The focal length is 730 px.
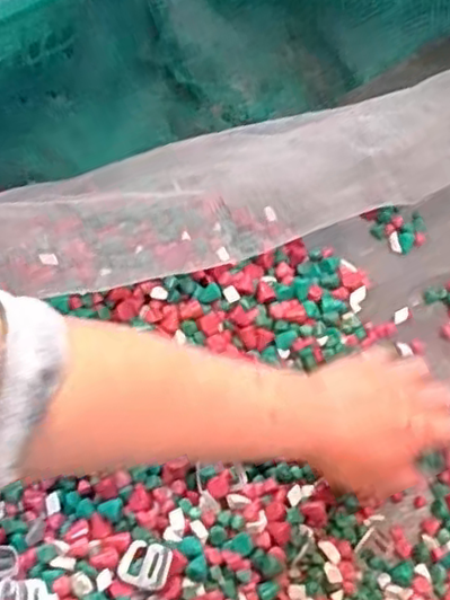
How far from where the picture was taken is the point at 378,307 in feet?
1.893

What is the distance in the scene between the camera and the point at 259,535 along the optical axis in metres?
0.480

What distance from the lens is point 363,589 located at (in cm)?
49.7

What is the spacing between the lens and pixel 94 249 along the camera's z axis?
54.9 cm

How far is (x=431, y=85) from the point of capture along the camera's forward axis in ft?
1.834

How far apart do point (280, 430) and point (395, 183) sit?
8.76 inches

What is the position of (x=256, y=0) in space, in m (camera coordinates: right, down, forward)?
(0.031, -0.293, 0.701)

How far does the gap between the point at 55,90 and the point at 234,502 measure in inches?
13.64

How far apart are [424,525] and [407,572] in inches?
1.39

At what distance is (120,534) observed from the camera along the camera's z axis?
0.478m

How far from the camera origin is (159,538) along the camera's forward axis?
0.482m

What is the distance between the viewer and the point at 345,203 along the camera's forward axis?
52.1 cm

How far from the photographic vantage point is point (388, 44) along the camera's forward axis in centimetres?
78.4

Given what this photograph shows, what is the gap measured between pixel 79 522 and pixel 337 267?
27.4 centimetres

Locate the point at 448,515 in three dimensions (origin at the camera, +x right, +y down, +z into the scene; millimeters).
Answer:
(158, 151, 519)

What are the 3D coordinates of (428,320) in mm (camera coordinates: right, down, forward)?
(162, 16, 578)
